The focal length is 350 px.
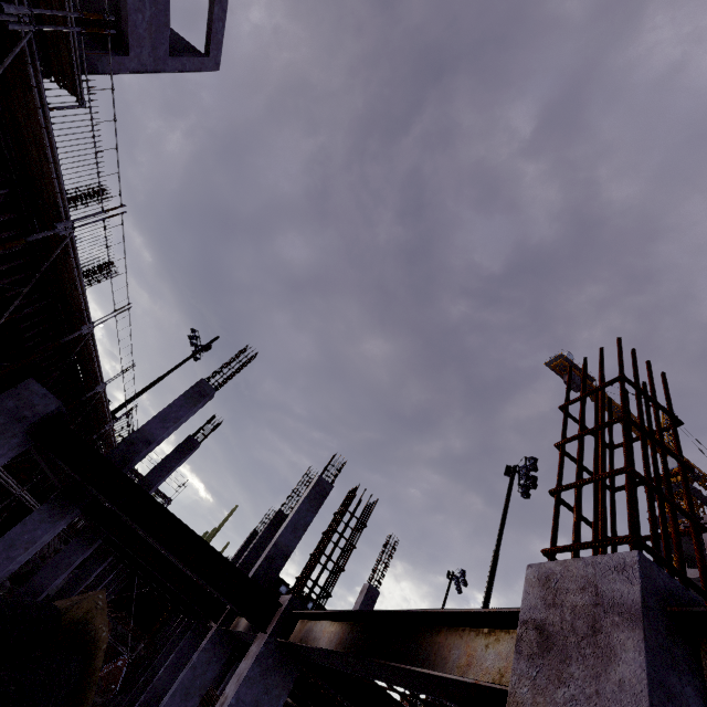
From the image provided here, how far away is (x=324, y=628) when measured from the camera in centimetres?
418

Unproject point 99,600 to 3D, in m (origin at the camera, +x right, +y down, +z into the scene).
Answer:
(-6.63, 6.46, 9.25)

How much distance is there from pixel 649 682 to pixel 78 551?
15.7 meters

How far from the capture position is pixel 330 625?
4066 millimetres

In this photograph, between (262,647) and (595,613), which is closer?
(595,613)

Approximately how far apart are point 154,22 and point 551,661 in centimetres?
1986

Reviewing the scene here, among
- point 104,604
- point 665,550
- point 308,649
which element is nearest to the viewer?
point 665,550

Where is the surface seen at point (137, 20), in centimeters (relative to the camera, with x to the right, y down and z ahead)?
(-779, -1202, 1276)

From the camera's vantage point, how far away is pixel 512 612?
6.44 ft

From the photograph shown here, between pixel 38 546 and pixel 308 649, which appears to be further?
pixel 38 546

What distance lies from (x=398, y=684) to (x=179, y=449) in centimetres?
1436

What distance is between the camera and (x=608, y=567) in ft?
5.07

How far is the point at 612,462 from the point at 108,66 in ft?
61.8

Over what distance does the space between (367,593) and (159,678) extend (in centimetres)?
764

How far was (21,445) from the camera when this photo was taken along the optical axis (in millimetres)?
5109

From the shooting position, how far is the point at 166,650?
15.0 metres

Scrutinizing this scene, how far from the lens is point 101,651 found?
8.36 metres

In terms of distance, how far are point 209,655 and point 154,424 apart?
5.86m

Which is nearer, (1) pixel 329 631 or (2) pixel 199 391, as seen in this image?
(1) pixel 329 631

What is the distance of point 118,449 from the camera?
9.55 metres

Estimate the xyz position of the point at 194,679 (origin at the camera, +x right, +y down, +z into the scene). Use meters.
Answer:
(-3.50, 7.20, 7.80)

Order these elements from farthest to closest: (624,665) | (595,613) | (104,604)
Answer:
(104,604)
(595,613)
(624,665)

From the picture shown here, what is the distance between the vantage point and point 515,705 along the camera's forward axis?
148 centimetres
